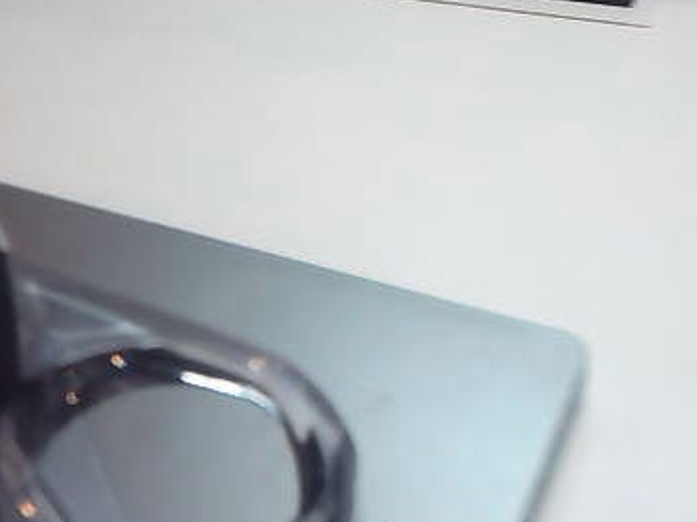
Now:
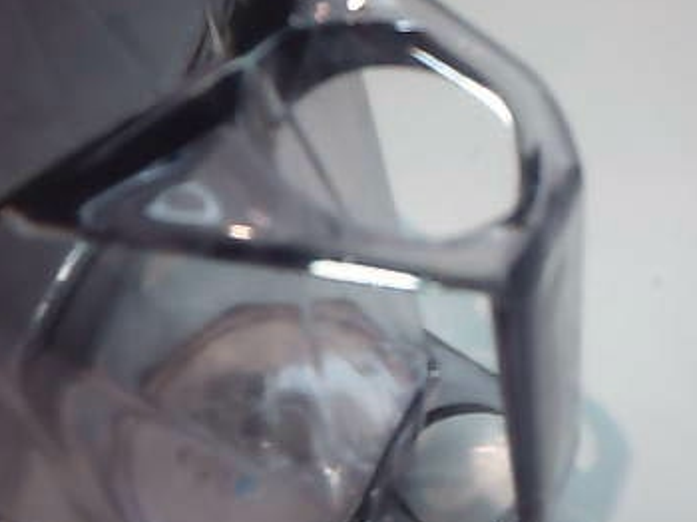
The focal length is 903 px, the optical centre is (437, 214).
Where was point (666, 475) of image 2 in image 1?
out of view
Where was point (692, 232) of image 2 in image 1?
out of view
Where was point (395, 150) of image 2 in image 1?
out of view
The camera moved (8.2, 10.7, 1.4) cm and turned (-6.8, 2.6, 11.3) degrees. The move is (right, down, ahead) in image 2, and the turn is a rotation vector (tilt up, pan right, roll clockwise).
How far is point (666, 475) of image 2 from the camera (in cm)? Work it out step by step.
In image 1: out of view, so can't triangulate
Depth ≈ 15.4 cm
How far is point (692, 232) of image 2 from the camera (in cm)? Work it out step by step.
In image 1: out of view, so can't triangulate
Depth ≈ 18.4 cm
